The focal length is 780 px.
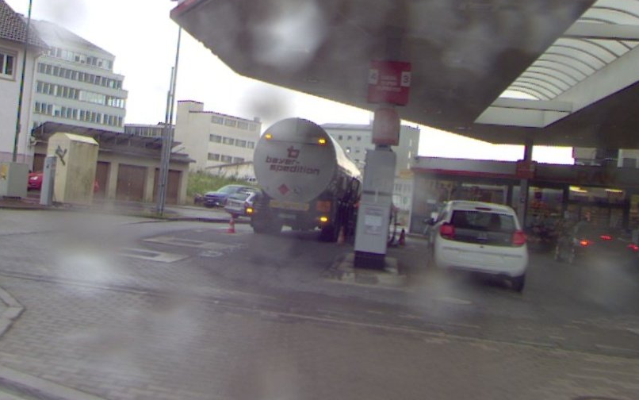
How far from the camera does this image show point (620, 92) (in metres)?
21.2

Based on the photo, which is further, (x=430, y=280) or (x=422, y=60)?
(x=422, y=60)

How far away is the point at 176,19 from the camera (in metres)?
16.7

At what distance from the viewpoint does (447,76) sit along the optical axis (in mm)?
20956

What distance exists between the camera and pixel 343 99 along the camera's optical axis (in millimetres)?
27500

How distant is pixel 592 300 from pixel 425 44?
600cm

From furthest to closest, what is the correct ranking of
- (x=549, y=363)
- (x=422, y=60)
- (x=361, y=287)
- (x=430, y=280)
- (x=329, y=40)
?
(x=422, y=60), (x=329, y=40), (x=430, y=280), (x=361, y=287), (x=549, y=363)

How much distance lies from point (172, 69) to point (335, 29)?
10288 millimetres

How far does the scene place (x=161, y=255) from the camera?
1354 cm

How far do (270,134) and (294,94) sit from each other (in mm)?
1284

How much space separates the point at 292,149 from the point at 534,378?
15352mm

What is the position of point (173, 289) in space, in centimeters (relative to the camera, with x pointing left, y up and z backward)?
(186, -109, -978)

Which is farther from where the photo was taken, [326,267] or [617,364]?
[326,267]

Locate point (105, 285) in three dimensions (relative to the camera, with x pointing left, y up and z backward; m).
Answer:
(2.62, -1.00, -9.33)

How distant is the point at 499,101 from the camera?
2627cm

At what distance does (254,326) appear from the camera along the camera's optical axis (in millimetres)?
8041

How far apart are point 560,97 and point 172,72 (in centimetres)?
1330

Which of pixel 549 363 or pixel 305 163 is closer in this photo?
pixel 549 363

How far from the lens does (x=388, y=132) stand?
52.1ft

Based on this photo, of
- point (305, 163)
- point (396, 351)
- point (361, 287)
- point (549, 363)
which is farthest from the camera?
point (305, 163)

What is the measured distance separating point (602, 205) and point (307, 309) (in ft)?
95.3

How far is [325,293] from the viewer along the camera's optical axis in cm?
1148

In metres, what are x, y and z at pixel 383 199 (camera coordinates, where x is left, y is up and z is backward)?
(-1.09, 0.01, -14.12)
